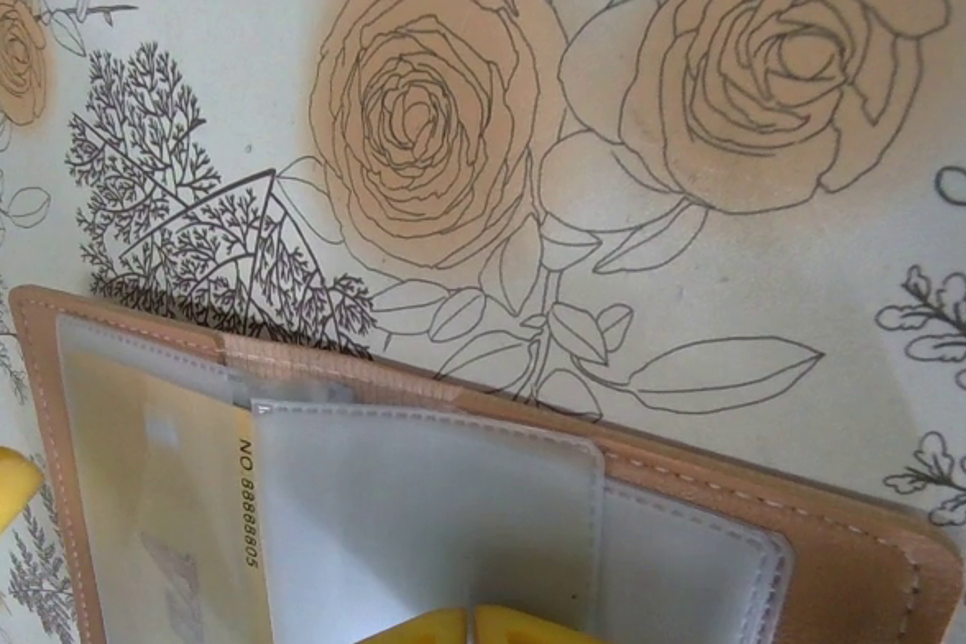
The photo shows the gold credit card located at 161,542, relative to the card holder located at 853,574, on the left.
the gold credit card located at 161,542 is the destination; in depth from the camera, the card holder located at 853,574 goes farther
